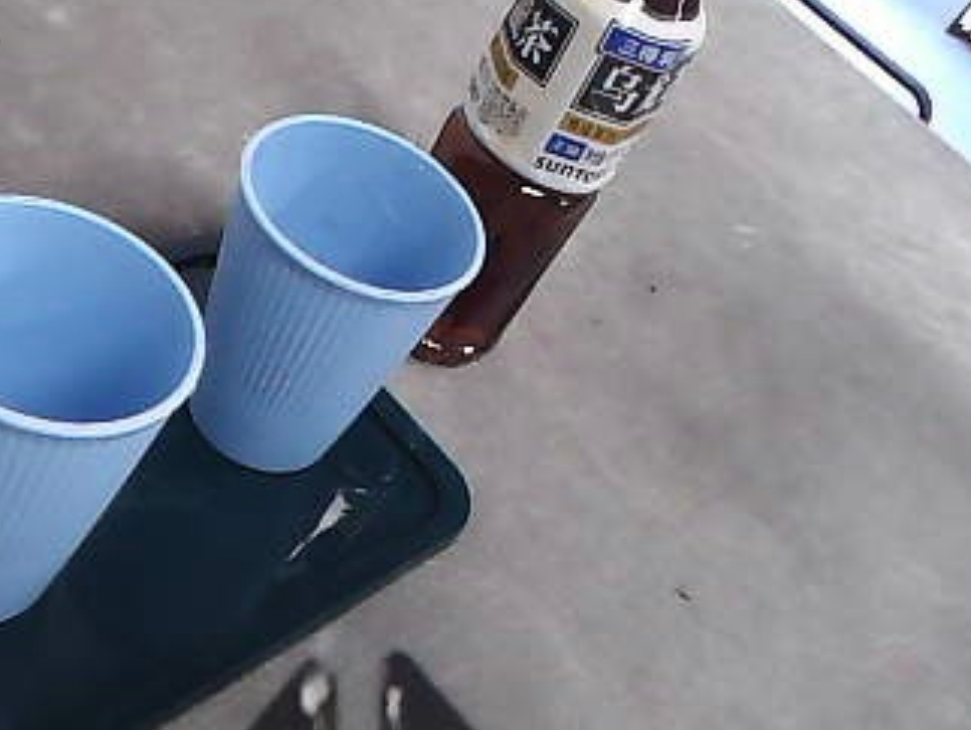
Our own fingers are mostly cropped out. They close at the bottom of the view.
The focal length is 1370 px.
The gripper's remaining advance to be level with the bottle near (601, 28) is 366 millimeters.
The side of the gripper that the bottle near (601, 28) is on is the right.
